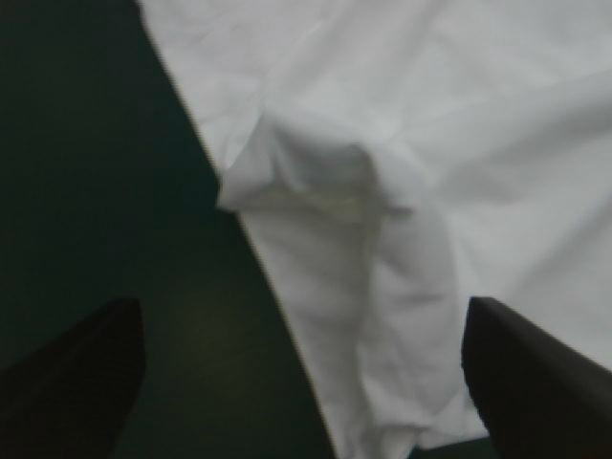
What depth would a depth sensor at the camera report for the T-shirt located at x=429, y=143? 26.4 centimetres
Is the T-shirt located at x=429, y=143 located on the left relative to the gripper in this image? no
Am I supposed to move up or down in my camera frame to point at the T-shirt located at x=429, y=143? up
